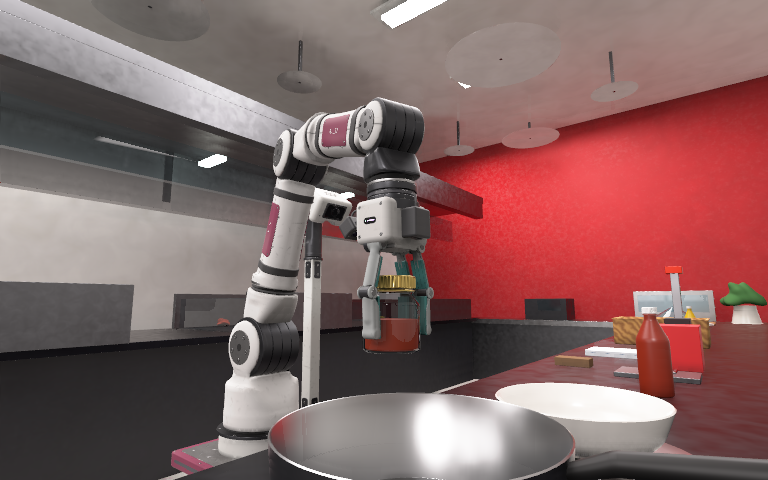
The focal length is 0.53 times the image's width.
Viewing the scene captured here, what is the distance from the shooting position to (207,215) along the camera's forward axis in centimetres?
422.8

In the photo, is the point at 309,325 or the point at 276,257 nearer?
the point at 276,257

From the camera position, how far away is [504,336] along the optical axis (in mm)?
6170

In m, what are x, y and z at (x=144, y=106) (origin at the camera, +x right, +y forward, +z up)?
(-1.599, 2.772, 0.891)

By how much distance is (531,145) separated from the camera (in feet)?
20.932

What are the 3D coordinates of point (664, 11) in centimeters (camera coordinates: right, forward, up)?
(271.1, 401.3, 220.8)

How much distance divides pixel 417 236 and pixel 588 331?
5777 millimetres

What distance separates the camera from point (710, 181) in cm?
539.6

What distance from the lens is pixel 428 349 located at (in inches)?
215.50

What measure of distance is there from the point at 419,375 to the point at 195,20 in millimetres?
4476

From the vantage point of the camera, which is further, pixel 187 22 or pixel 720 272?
pixel 720 272

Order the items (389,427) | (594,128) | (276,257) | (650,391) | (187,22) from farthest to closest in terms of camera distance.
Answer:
(594,128) → (187,22) → (650,391) → (276,257) → (389,427)

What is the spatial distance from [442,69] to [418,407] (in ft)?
16.500

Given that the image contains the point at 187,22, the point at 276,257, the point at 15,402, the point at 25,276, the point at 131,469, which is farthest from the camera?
the point at 25,276

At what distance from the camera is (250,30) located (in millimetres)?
4273

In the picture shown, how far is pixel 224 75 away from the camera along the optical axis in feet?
16.798

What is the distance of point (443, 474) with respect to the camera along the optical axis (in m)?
0.547

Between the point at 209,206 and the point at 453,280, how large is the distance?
15.305ft

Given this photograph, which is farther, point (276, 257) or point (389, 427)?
point (276, 257)

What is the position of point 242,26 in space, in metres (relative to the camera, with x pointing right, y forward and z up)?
(-1.435, 4.210, 2.165)

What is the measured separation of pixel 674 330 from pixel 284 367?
4.386 ft

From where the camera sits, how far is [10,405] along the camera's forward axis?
226.8 cm

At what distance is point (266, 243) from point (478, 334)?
6026 mm
